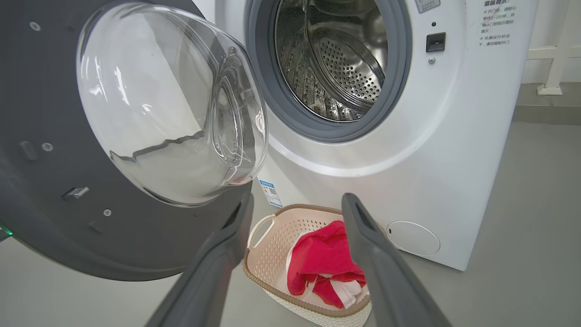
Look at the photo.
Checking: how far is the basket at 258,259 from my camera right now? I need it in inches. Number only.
20.9
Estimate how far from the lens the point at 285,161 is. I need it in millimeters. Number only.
613
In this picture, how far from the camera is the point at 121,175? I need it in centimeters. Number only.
23.6
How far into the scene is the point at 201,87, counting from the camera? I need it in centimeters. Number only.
31.5
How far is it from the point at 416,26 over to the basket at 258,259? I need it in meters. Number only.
0.533
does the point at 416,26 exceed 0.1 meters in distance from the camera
Yes.
